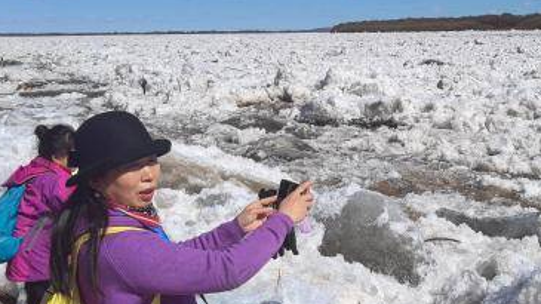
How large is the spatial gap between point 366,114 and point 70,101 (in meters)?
5.73

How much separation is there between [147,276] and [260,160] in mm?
5973

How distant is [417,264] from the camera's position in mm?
4298

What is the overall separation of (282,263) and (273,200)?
2.25 meters

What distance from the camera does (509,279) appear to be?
392 cm

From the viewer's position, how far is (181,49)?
2802 centimetres

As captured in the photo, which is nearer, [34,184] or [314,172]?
[34,184]

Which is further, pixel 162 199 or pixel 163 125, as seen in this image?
pixel 163 125

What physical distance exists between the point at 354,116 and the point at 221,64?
396 inches

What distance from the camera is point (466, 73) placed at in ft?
46.1

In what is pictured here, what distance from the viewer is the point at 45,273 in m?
3.33

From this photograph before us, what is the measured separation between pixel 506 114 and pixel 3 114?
7.52 m

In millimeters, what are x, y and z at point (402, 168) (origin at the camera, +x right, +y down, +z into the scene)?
(1374, 171, 7250)

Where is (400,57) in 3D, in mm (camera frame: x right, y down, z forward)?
(3754, -2738, 19999)

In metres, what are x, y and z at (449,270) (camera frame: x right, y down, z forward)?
(1.12, 0.74, 4.30)

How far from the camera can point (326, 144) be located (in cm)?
849

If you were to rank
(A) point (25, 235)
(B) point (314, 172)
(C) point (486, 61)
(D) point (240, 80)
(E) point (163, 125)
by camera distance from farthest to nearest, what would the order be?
1. (C) point (486, 61)
2. (D) point (240, 80)
3. (E) point (163, 125)
4. (B) point (314, 172)
5. (A) point (25, 235)

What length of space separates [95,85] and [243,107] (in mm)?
5120

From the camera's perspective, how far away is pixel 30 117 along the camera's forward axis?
11.0 meters

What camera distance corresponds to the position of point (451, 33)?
3546 centimetres

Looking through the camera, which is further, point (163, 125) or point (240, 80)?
point (240, 80)

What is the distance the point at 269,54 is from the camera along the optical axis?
23.5 m

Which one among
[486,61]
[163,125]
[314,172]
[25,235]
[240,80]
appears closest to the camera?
[25,235]
